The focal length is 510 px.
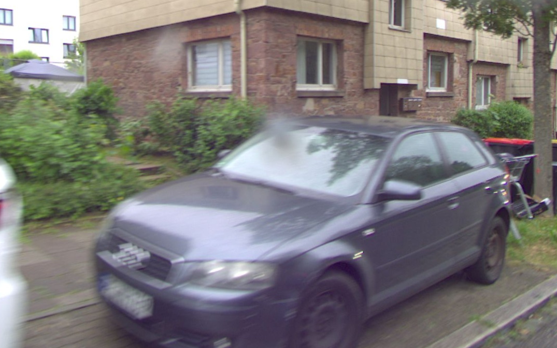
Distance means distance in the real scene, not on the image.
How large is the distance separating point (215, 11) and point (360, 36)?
3884 mm

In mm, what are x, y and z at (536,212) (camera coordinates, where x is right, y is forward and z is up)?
(3359, 7386, -460)

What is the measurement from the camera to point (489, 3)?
8455mm

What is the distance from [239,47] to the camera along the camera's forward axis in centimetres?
1099

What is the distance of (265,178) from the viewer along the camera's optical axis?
16.1ft

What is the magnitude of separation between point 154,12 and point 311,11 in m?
4.14

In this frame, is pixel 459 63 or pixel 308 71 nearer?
pixel 308 71

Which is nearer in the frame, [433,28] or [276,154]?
[276,154]

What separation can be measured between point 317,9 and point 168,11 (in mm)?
3746

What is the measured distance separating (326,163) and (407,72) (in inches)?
388

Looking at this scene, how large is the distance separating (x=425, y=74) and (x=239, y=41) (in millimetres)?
6793

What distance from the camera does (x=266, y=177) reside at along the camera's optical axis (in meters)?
4.87

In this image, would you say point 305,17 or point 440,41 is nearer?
point 305,17

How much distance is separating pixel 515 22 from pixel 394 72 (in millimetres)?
5839

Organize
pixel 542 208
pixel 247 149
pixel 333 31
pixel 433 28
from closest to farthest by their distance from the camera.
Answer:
pixel 247 149, pixel 542 208, pixel 333 31, pixel 433 28

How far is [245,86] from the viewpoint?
35.6 feet

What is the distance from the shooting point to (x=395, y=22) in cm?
1503

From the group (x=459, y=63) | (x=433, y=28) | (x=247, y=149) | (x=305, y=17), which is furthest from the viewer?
(x=459, y=63)

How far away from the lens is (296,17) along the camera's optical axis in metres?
11.1

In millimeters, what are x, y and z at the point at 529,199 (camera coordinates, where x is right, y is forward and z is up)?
(3451, 7773, -316)

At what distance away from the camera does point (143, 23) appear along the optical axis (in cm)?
1299

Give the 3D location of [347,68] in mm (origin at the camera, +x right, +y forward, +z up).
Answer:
(1668, 12653, 2475)

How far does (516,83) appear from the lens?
2031 cm
